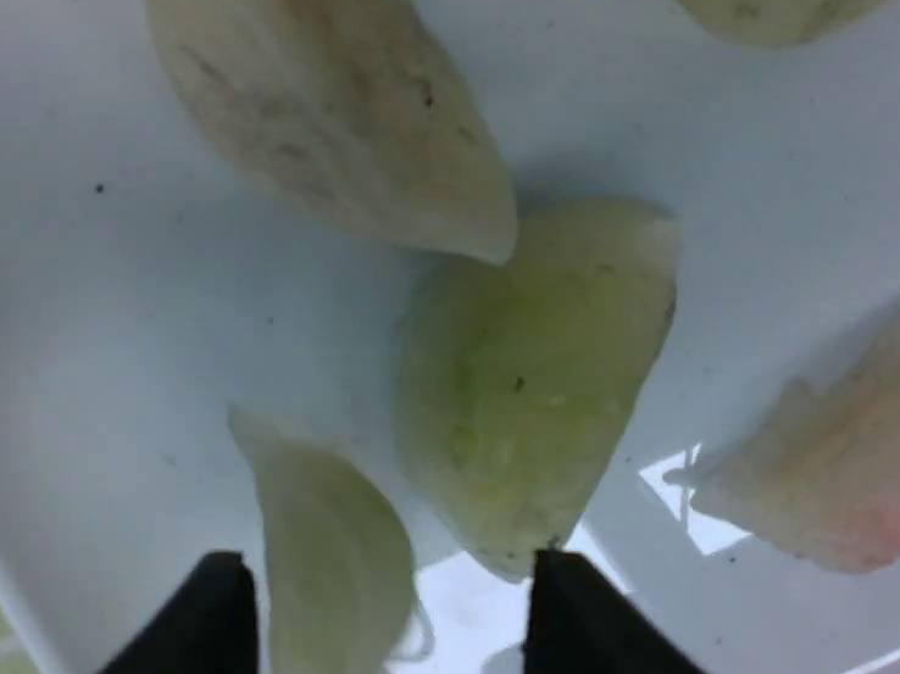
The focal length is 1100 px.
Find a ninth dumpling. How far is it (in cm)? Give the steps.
Pixel: (334, 567)
Opposite edges: (265, 563), (410, 542)
Size in pixels = sqrt((410 - 265)^2 + (563 - 542)^2) = 147 px
True size: about 2.2 cm
Depth = focal length * true size / size in pixels = 1100 * 2.2 / 147 = 16.5 cm
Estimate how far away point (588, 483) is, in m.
0.15
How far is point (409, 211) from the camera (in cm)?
11.9
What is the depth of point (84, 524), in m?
0.15
